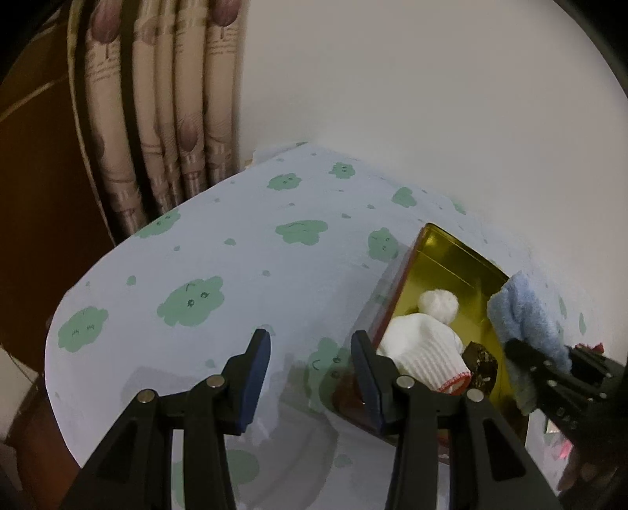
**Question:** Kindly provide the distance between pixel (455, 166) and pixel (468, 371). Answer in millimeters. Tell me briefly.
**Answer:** Just about 411 millimeters.

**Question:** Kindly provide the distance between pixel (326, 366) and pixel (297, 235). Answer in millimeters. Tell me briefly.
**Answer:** Just about 156 millimeters.

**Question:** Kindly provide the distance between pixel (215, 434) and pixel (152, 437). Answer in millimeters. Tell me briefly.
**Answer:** Just about 21 millimeters.

